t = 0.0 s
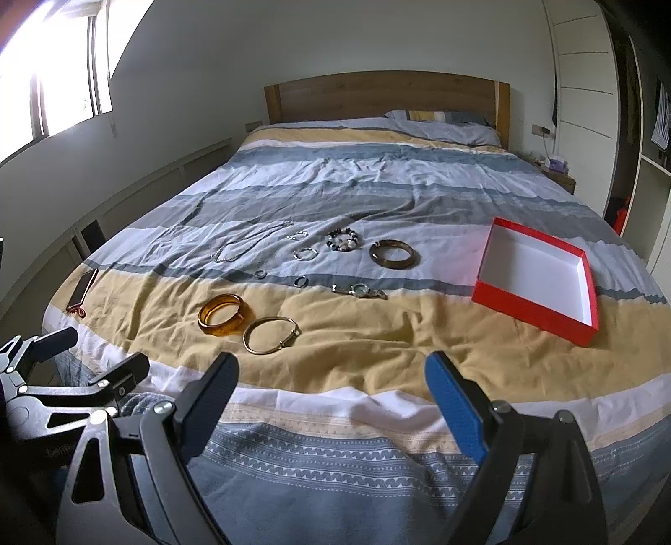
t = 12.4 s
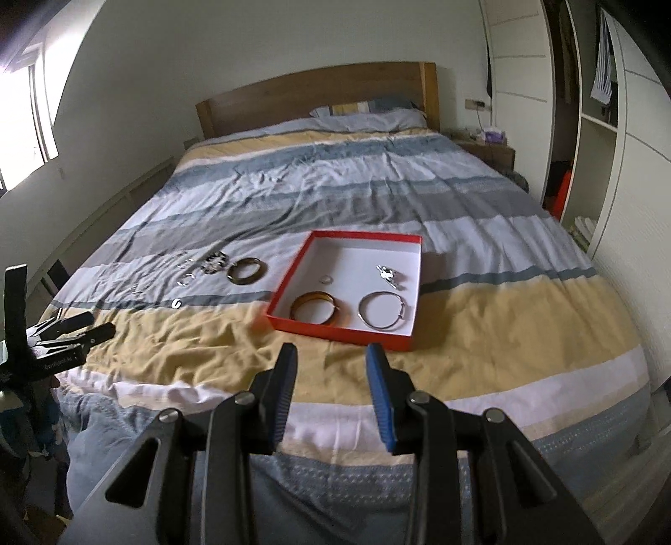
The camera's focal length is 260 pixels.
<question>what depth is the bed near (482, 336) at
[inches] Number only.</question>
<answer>11.7</answer>
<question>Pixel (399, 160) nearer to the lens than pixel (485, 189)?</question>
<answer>No.</answer>
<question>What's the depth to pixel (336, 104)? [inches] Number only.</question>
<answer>59.7</answer>
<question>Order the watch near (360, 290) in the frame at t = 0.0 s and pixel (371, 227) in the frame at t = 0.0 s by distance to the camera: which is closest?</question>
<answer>watch near (360, 290) in the frame at t = 0.0 s</answer>
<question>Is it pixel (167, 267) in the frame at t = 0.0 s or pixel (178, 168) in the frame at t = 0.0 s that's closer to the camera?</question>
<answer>pixel (167, 267) in the frame at t = 0.0 s</answer>
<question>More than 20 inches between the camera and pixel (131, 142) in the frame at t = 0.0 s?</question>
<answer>Yes.</answer>
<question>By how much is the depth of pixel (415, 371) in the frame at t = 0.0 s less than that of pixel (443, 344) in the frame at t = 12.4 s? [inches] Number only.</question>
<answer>2.3</answer>
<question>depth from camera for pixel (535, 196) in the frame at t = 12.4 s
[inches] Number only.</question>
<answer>46.5</answer>
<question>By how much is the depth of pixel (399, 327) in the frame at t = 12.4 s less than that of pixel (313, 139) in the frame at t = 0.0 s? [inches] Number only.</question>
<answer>39.2</answer>
